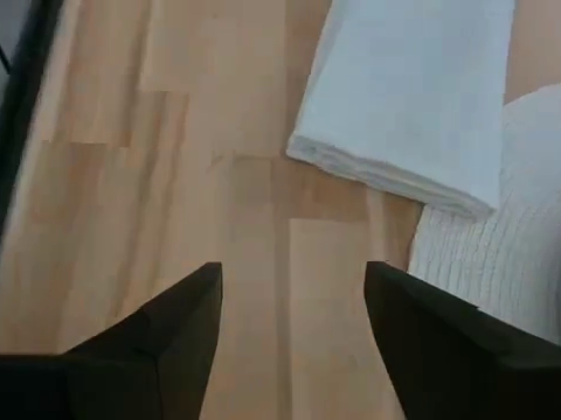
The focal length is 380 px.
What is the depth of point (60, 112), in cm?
20.8
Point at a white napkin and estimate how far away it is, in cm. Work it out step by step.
Pixel: (399, 128)
Endpoints: (305, 94), (502, 109)
Apparent size = sqrt((502 - 305)**2 + (109 - 94)**2) = 198 px
Physical size ~ 11.3 cm
Depth = focal length * physical size / apparent size = 380 * 11.3 / 198 = 21.7 cm
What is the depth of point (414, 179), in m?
0.20
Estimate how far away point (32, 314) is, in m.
0.17
